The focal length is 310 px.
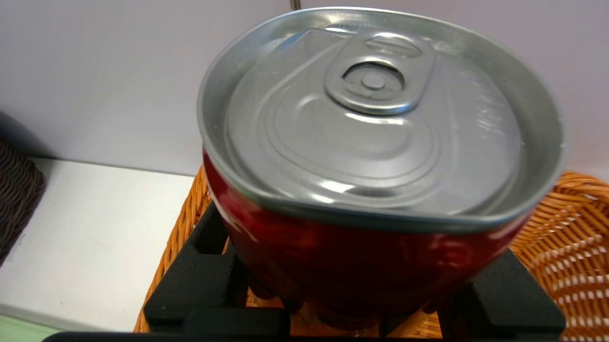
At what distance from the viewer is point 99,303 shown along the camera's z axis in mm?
287

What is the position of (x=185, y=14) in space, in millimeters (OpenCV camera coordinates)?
(-64, -84, 161)

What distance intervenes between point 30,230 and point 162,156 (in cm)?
17.3

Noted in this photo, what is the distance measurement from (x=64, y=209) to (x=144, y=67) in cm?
24.6

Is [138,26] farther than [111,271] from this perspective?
No

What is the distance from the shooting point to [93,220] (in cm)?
33.5

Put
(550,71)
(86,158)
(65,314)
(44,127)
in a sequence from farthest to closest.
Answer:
(86,158)
(44,127)
(65,314)
(550,71)

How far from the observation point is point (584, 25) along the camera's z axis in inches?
5.14

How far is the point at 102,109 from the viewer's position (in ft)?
0.858

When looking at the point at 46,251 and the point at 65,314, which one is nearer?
the point at 65,314

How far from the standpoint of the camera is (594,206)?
0.657ft

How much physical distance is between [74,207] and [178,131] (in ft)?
0.603

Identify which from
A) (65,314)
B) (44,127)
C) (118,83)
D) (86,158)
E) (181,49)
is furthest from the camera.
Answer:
(86,158)

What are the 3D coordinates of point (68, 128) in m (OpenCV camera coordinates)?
(-0.239, -0.045, 0.307)

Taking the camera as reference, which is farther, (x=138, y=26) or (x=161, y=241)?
(x=161, y=241)

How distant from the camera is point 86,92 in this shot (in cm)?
24.4

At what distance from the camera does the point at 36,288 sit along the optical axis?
30.1cm

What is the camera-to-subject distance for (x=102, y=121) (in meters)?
0.280

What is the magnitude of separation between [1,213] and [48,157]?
10.1 cm

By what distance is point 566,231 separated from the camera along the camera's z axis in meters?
0.211

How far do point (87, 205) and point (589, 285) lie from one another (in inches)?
17.92

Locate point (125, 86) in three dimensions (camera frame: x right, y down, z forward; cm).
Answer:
(-13.4, -6.4, 22.7)

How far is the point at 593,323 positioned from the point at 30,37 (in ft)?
1.304
